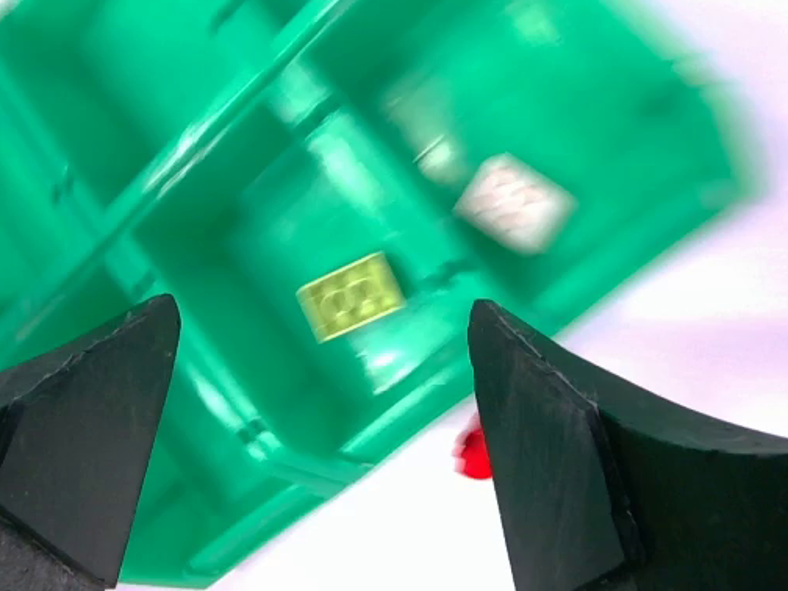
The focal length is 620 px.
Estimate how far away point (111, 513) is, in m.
0.112
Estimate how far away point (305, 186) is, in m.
0.351
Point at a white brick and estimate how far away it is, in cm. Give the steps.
Location: (513, 200)
Opposite edges: (474, 178), (557, 232)
Size in the image = √((557 − 474)² + (232 − 178)²) = 99 px
Physical size ≈ 4.9 cm
Depth = focal length × physical size ÷ size in the image = 620 × 4.9 ÷ 99 = 30.7 cm
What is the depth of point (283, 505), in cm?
32.7
